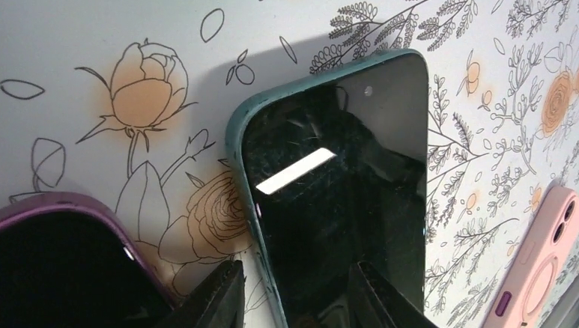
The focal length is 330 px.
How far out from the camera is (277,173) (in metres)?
0.083

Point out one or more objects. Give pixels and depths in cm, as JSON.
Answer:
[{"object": "teal case", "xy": [234, 143], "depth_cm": 7.7}]

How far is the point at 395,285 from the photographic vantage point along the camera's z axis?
13.4cm

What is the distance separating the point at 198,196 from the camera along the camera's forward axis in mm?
84

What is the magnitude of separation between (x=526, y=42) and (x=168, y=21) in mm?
172

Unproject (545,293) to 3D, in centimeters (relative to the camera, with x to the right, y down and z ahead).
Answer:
(21.0, 10.6, 26.2)

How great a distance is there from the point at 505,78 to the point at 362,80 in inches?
4.35

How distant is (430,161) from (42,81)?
0.441ft

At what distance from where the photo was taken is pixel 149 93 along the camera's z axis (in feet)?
0.234

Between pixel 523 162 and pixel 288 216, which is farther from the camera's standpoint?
pixel 523 162

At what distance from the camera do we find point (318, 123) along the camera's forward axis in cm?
8.6

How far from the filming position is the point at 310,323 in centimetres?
10.9

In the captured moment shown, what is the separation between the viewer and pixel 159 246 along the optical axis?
0.082m

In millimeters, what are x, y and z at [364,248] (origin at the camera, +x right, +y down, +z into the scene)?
(26, 29, 113)

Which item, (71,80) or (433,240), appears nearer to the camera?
(71,80)

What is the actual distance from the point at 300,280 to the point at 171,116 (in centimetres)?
6.1

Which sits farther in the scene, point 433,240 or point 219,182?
point 433,240

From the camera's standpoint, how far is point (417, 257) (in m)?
0.138
